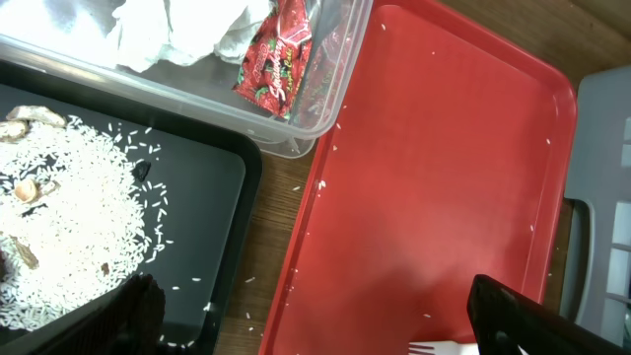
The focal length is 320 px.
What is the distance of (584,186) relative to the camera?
1.217 feet

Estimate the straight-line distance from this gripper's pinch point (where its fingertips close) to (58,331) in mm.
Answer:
60

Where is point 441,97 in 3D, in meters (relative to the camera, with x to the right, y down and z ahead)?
(0.132, -0.087, 0.340)

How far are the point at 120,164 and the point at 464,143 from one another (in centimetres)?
33.0

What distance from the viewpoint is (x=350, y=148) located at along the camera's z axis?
0.307 metres

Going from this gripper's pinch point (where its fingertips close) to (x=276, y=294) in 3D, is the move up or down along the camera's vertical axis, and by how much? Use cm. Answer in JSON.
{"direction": "down", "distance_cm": 6.8}

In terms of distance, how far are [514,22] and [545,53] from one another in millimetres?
59

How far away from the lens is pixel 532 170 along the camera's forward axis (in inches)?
14.80

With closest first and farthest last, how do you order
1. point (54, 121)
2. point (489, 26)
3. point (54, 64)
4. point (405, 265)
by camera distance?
point (54, 64) < point (54, 121) < point (405, 265) < point (489, 26)

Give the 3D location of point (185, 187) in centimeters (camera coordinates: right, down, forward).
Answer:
(-10.8, 0.7, 26.2)

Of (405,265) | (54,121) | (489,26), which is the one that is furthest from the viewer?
(489,26)

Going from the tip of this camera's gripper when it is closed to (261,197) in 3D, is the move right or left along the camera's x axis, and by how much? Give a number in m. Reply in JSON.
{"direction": "left", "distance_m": 0.048}

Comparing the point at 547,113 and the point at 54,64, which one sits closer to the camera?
the point at 54,64

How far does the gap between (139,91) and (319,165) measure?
0.510ft

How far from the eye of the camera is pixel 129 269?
24.6 cm

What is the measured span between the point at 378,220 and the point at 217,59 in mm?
206

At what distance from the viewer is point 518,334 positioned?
0.072m

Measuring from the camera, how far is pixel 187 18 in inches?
9.38

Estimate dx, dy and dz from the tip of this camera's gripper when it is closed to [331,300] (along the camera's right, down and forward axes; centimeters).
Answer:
(1.5, 7.8, 20.0)

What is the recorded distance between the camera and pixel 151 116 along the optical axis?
0.798ft

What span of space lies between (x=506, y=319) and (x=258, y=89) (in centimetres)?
23.4

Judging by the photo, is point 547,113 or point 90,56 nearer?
point 90,56

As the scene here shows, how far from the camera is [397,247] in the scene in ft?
1.042

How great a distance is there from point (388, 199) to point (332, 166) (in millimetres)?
67

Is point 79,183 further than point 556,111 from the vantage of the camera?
No

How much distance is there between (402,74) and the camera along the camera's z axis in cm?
32.7

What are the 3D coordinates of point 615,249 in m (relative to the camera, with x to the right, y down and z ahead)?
(0.316, 0.075, 0.335)
